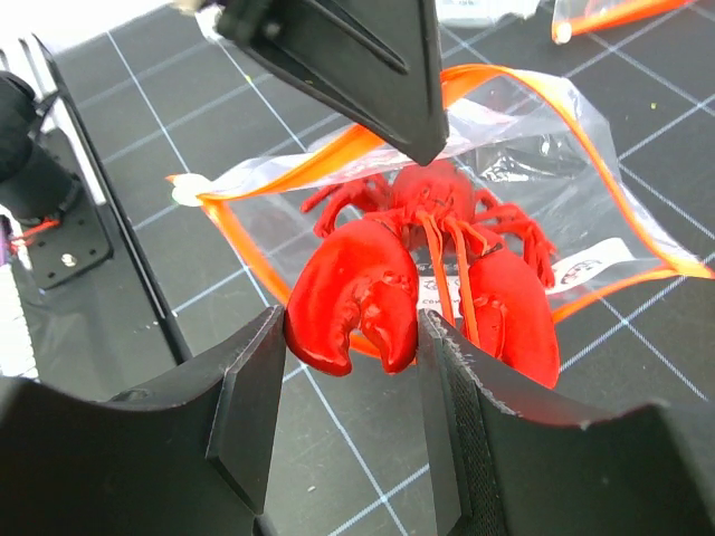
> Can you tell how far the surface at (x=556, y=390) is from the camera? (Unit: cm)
30.6 cm
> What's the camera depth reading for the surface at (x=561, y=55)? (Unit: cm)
45.2 cm
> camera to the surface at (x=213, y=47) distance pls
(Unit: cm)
52.4 cm
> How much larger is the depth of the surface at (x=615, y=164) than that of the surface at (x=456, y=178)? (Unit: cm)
20.4 cm
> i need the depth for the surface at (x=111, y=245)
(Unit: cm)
40.4 cm
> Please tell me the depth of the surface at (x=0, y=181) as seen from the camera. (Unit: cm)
36.0 cm
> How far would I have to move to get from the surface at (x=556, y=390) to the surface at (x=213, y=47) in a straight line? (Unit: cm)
52.0 cm
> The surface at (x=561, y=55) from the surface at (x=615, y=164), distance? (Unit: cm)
15.1 cm
